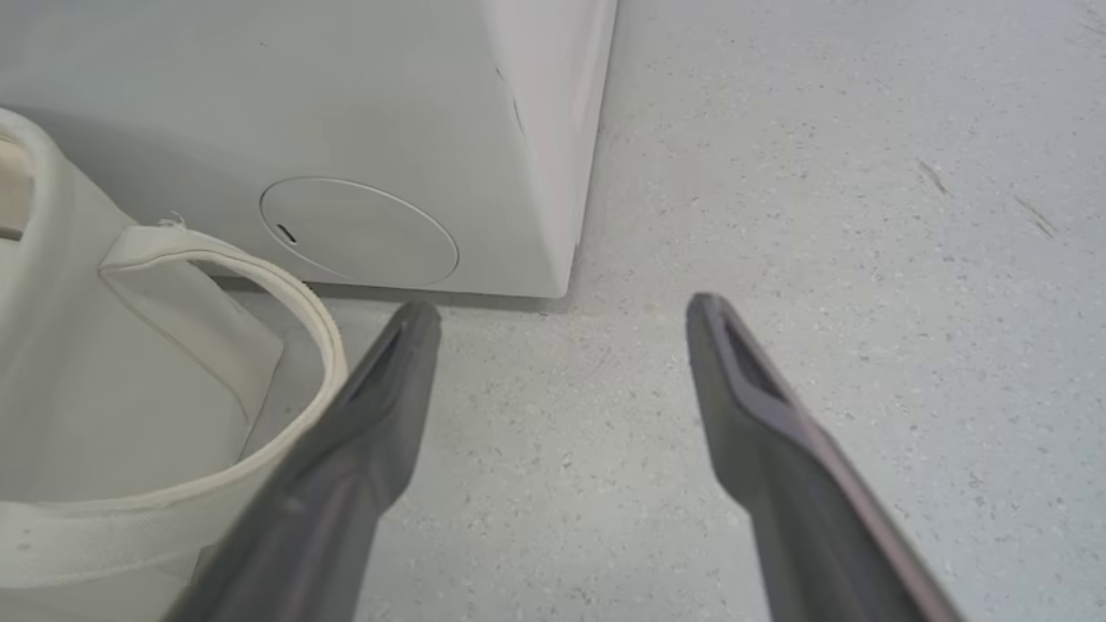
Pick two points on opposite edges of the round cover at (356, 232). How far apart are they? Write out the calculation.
Real size ≈ 10.9 cm
Edges: (260, 196), (455, 270)
Size in the image = √((455 − 260)² + (270 − 196)²) = 209 px
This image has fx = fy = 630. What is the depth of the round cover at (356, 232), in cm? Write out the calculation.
Distance = focal length × real size ÷ size in the image = 630 × 10.9 ÷ 209 = 32.9 cm
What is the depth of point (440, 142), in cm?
26.4
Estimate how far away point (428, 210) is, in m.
0.310
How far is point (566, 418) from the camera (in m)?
0.359
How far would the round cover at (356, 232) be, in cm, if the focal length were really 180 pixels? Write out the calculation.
Distance = focal length × real size ÷ size in the image = 180 × 10.9 ÷ 209 = 9.4 cm
